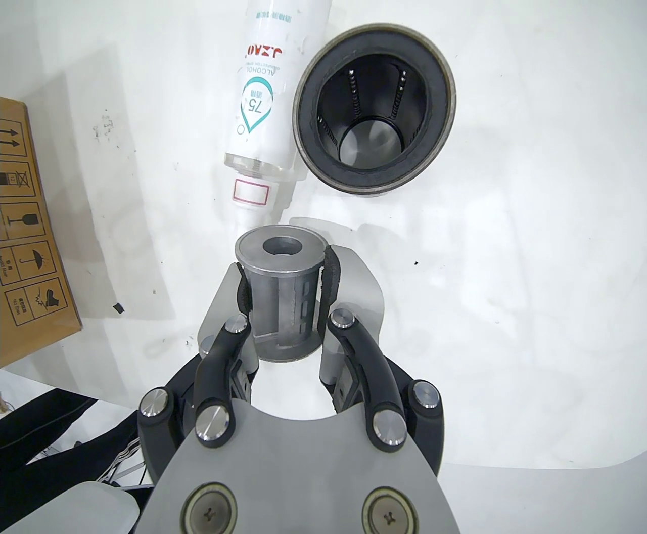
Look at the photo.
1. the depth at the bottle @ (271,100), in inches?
about 4.4 in
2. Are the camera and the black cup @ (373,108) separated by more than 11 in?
no
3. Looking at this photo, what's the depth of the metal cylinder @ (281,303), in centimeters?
about 11.2 cm
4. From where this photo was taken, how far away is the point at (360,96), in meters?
about 0.099 m
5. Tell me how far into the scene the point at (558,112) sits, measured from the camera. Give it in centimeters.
about 10.8 cm
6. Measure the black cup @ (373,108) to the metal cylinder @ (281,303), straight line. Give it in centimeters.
about 10.3 cm
